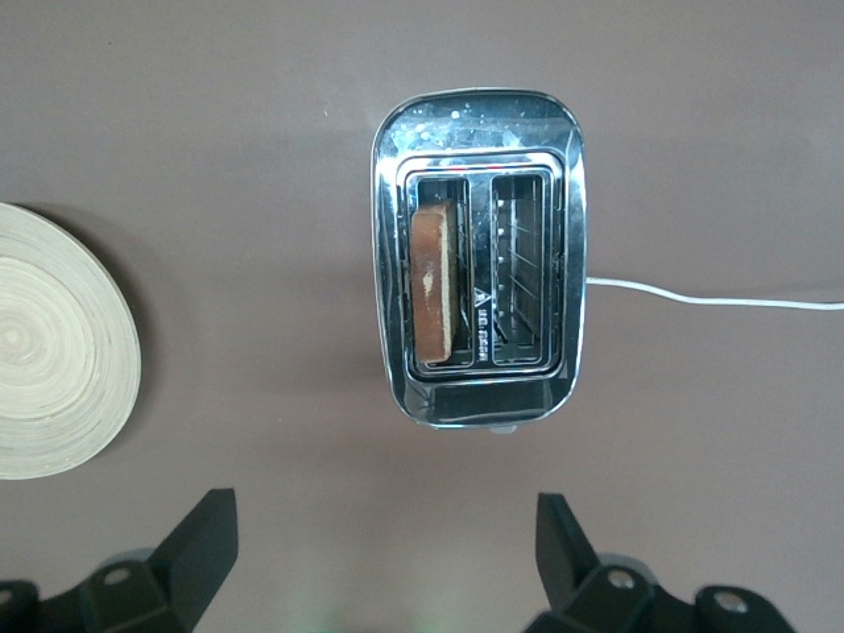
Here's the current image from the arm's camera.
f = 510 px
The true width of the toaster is 0.155 metres.
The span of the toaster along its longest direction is 0.245 metres.
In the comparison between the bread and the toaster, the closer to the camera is the bread.
